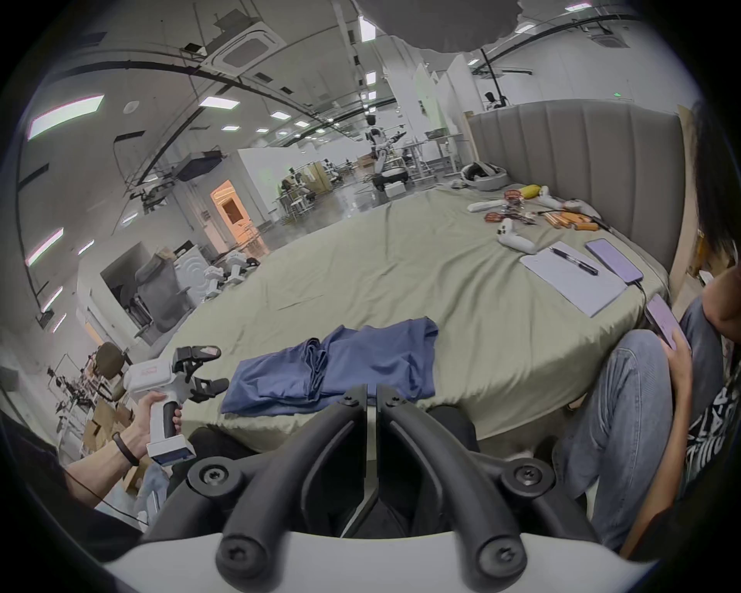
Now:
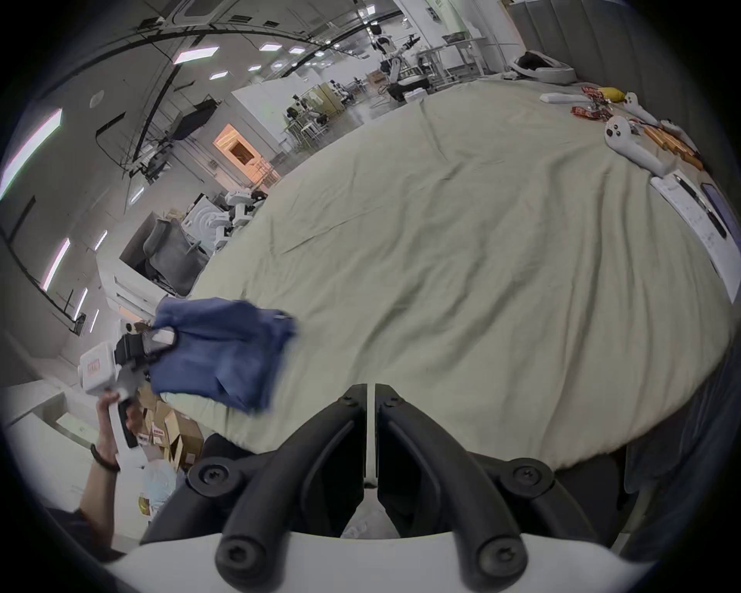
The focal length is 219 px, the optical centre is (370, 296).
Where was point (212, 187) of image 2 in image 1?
[200, 237]
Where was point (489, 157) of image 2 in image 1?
[412, 260]
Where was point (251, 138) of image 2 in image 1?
[245, 200]
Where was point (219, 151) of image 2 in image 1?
[214, 203]
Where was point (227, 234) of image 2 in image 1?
[219, 287]
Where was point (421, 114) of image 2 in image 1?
[384, 220]
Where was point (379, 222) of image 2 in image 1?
[341, 297]
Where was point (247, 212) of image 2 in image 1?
[241, 273]
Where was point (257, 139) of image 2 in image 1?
[250, 202]
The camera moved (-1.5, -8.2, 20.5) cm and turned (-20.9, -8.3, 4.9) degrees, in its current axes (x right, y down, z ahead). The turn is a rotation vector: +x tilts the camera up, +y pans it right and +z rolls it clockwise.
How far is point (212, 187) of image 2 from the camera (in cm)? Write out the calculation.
In image 1: (200, 237)
Lens distortion: too large to triangulate
Depth by eye ≈ 546.9 cm
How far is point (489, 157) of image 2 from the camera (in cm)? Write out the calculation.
In image 1: (412, 260)
Lens distortion: too large to triangulate
Depth by eye ≈ 26.3 cm
